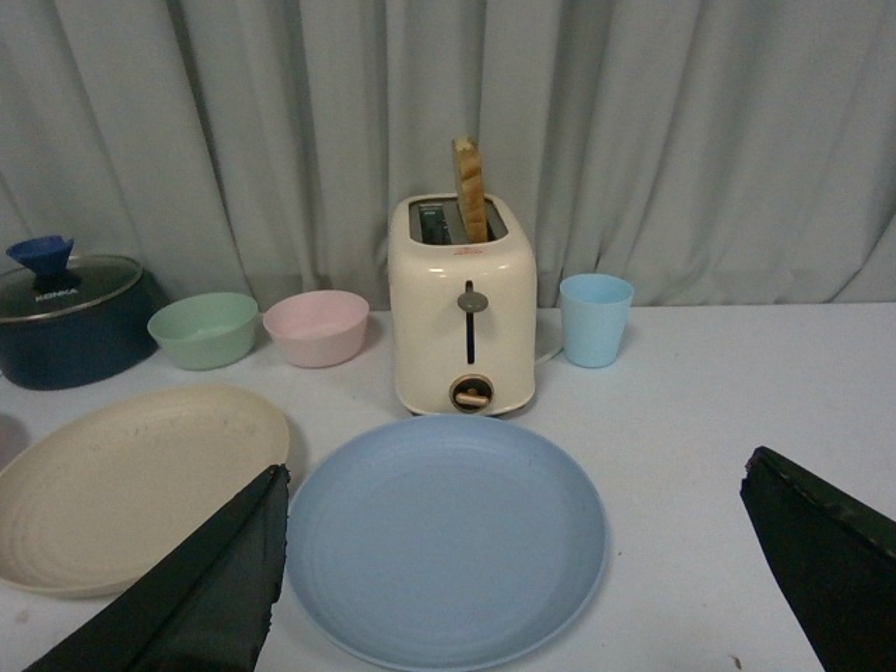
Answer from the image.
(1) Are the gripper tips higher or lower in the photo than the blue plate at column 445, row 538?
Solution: The gripper tips are higher in the photo.
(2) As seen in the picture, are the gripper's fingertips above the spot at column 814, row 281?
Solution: No.
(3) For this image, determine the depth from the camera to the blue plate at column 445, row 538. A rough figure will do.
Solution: 41 cm from the camera.
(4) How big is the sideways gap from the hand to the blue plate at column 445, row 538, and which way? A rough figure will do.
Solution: For the blue plate at column 445, row 538: 1 cm to the left.
